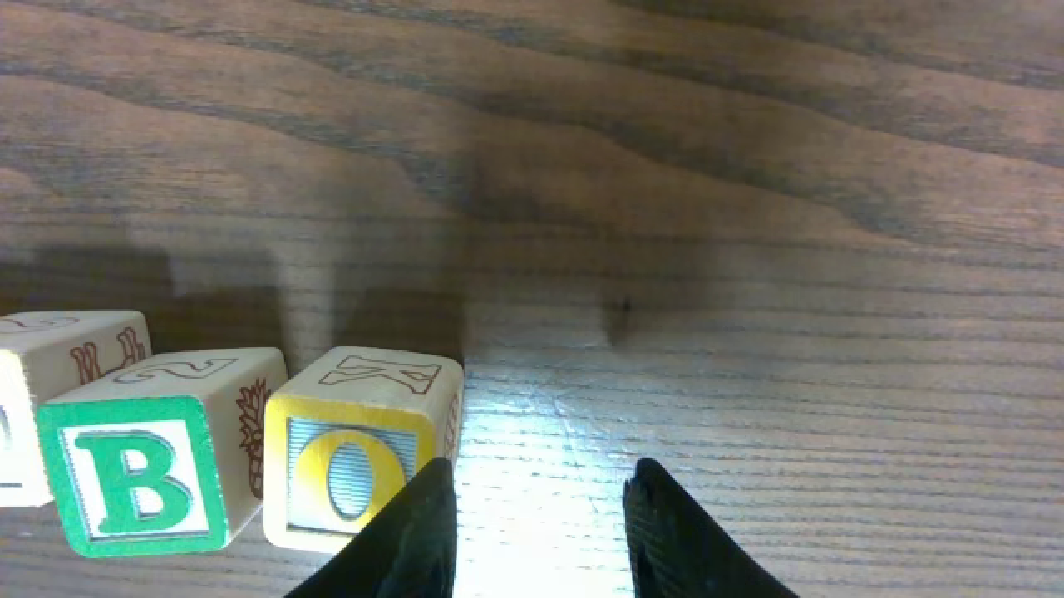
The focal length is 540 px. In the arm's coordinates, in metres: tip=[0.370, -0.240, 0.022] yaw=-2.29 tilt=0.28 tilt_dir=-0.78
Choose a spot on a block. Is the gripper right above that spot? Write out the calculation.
Block: pixel (153, 432)
Where the gripper would land: (530, 423)
Gap right in the image: about -0.066 m
Gap up in the image: about 0.010 m
Image right, in the arm's axes = (cos(yaw), sin(yaw)) = (cos(-2.29), sin(-2.29)) = (-0.659, -0.752)
Image up, in the arm's axes = (-sin(yaw), cos(yaw)) = (0.752, -0.659)
Move = gap right * image right + gap up * image up = -0.066 * (-0.659, -0.752) + 0.010 * (0.752, -0.659) = (0.051, 0.043) m
New position = tip + move = (0.370, -0.240) + (0.051, 0.043) = (0.421, -0.197) m
Distance to move = sqrt(0.051^2 + 0.043^2) = 0.067 m
Lined up (within 0.02 m)? 0.067 >= 0.02, so no
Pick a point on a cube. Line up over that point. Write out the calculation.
Cube: pixel (64, 348)
Where the gripper would land: (530, 423)
Gap right in the image: about -0.088 m
Gap up in the image: about 0.023 m
Image right, in the arm's axes = (cos(yaw), sin(yaw)) = (cos(-2.29), sin(-2.29)) = (-0.659, -0.752)
Image up, in the arm's axes = (-sin(yaw), cos(yaw)) = (0.752, -0.659)
Move = gap right * image right + gap up * image up = -0.088 * (-0.659, -0.752) + 0.023 * (0.752, -0.659) = (0.075, 0.051) m
New position = tip + move = (0.370, -0.240) + (0.075, 0.051) = (0.445, -0.189) m
Distance to move = sqrt(0.075^2 + 0.051^2) = 0.091 m
Already lined up (within 0.02 m)? 0.091 >= 0.02, so no
